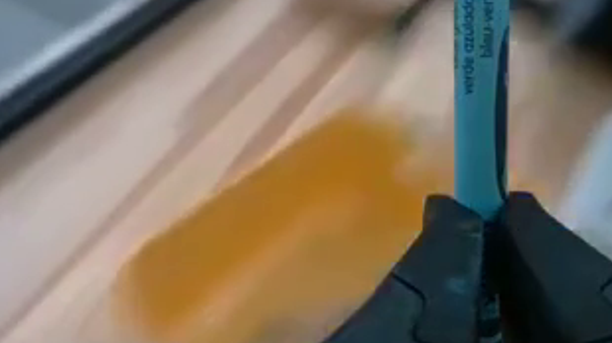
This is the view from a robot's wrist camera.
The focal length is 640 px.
Looking at the spot at pixel <387, 81> and the spot at pixel <220, 280>, the camera sits closer to the spot at pixel <220, 280>.
Looking at the spot at pixel <526, 58> and the spot at pixel <364, 241>, the camera sits closer to the spot at pixel <364, 241>.
Looking at the spot at pixel <192, 32> and the spot at pixel <583, 229>, the camera sits closer to the spot at pixel <583, 229>.
The distance between the lens and the spot at pixel <277, 282> is 408 mm.
Taking depth into account, the spot at pixel <364, 241> and the spot at pixel <192, 32> are 242 mm apart.
